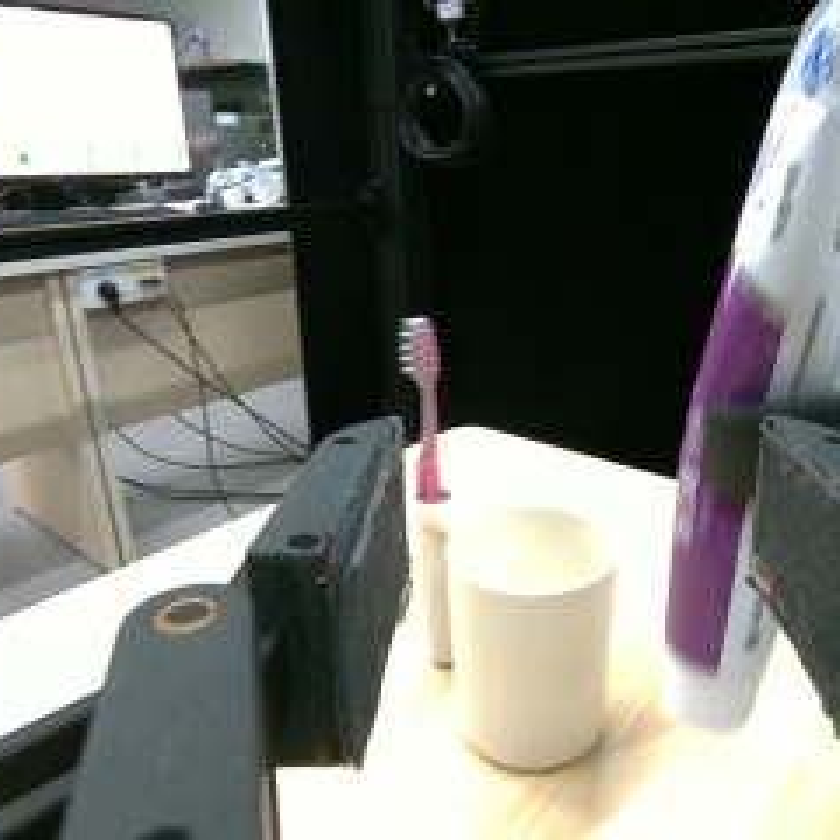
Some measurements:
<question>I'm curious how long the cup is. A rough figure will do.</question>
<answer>Approximately 114 mm.</answer>
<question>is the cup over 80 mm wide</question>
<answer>No.</answer>
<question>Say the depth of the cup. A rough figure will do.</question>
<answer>Approximately 302 mm.</answer>
